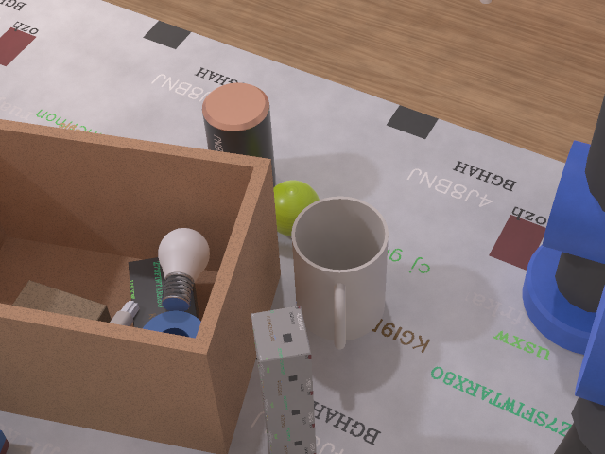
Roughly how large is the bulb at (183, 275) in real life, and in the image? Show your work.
Physical size ~ 7.4 cm
Opposite edges: (183, 228), (183, 310)
Apparent size = 310 - 228 = 82 px
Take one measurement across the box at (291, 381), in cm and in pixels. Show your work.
Physical size ~ 3.8 cm
Opposite edges: (261, 385), (312, 379)
Apparent size = sqrt((312 - 261)**2 + (385 - 379)**2) = 51 px
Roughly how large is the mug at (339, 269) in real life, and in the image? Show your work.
Physical size ~ 13.8 cm
Opposite edges: (339, 197), (339, 348)
Apparent size = 348 - 197 = 151 px
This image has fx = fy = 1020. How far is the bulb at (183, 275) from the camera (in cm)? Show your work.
Depth = focal length * physical size / apparent size = 1020 * 7.4 / 82 = 92.0 cm
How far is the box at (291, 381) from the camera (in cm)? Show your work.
Depth = focal length * physical size / apparent size = 1020 * 3.8 / 51 = 76.0 cm
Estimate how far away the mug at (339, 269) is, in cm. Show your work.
Depth = focal length * physical size / apparent size = 1020 * 13.8 / 151 = 93.2 cm
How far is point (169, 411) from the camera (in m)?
0.848
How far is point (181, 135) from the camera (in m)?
1.134
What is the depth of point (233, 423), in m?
0.898
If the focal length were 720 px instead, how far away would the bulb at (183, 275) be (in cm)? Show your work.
Depth = focal length * physical size / apparent size = 720 * 7.4 / 82 = 65.0 cm
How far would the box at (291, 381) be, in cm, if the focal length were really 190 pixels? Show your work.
Depth = focal length * physical size / apparent size = 190 * 3.8 / 51 = 14.2 cm
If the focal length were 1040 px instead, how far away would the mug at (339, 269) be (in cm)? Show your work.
Depth = focal length * physical size / apparent size = 1040 * 13.8 / 151 = 95.0 cm
